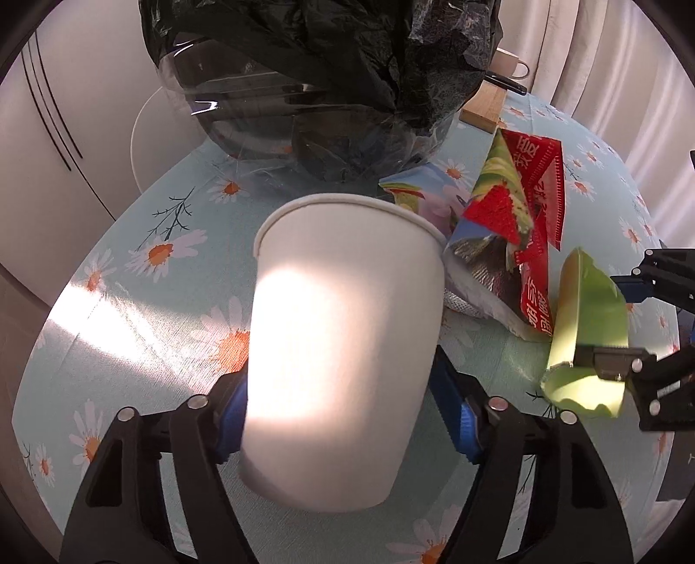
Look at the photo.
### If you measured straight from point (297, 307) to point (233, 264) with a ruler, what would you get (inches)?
3.6 in.

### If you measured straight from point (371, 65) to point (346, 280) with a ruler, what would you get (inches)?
3.3 in.

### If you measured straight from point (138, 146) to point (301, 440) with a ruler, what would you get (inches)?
13.2 in.

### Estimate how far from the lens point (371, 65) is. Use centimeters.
7.8 cm.

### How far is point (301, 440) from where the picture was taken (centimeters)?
6.7 cm.

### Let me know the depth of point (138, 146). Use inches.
8.2 in.

